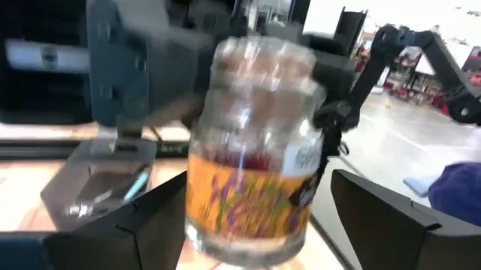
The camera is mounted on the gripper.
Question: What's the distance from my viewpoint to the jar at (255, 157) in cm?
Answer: 6.3 centimetres

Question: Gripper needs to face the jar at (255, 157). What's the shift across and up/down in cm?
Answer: left: 0.7 centimetres and up: 2.9 centimetres

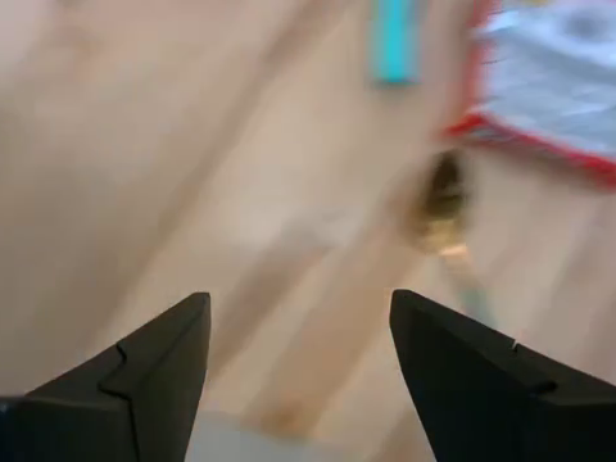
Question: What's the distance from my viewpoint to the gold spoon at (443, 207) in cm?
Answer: 26.3 centimetres

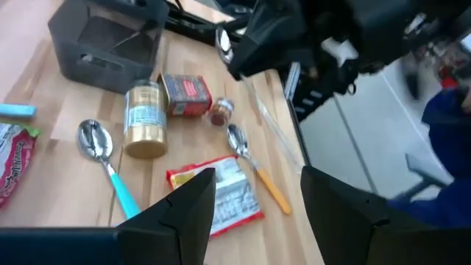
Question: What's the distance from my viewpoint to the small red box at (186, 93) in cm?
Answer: 40.2 centimetres

